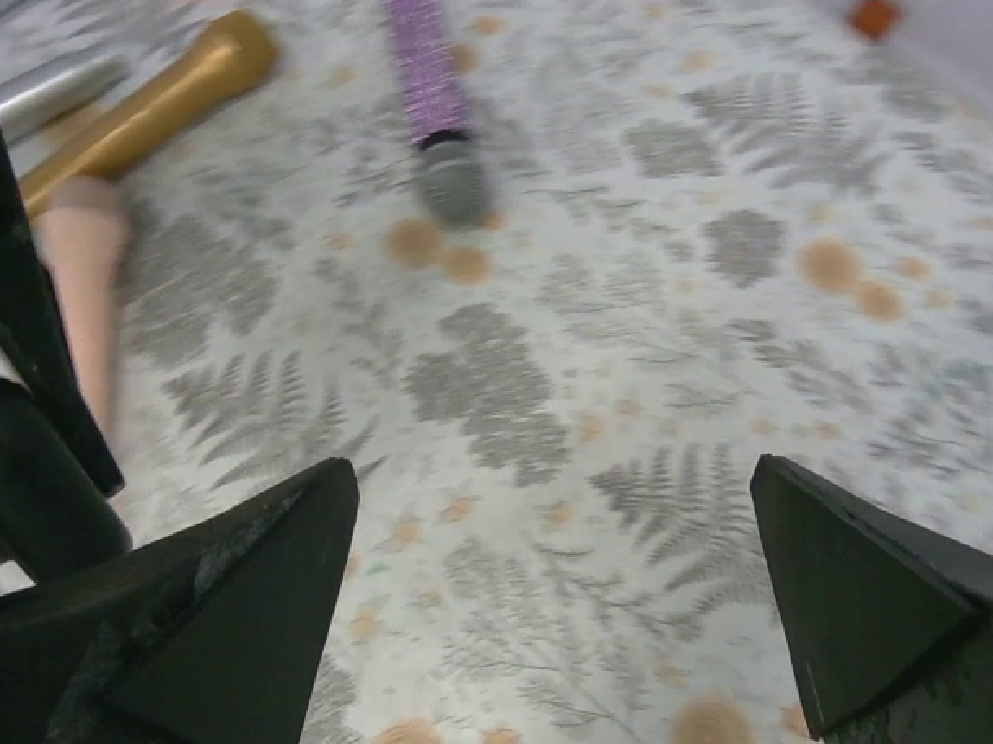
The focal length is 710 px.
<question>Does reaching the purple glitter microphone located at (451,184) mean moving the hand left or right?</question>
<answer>left</answer>
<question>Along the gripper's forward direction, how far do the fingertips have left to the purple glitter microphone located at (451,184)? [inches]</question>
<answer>About 12.2 in, forward only.</answer>
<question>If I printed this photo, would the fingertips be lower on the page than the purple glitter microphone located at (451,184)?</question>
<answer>Yes.</answer>
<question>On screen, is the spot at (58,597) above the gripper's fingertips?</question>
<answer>No.</answer>
